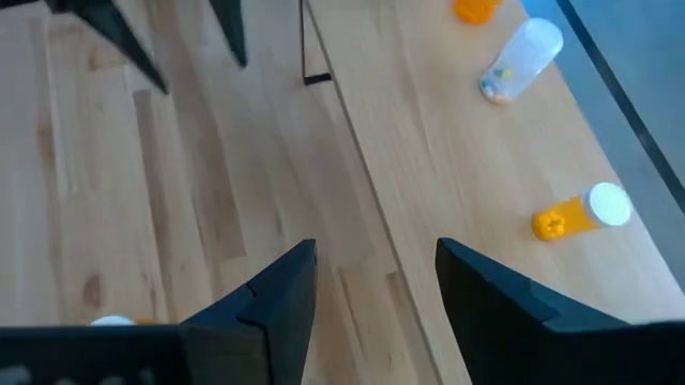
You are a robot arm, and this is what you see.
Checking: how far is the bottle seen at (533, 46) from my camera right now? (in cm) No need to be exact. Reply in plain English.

The image puts the bottle seen at (533, 46) at a depth of 24 cm.

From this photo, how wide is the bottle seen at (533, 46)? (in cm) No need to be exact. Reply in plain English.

A gripper closing on the bottle seen at (533, 46) needs an opening of about 3 cm.

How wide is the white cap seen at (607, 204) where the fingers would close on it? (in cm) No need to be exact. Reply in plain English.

The white cap seen at (607, 204) is approximately 3 cm in width.

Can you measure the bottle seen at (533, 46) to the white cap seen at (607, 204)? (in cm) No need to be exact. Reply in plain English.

The bottle seen at (533, 46) and the white cap seen at (607, 204) are 12 cm apart.

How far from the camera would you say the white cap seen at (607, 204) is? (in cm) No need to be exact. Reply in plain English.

The estimated depth of the white cap seen at (607, 204) from the camera is 20 cm.

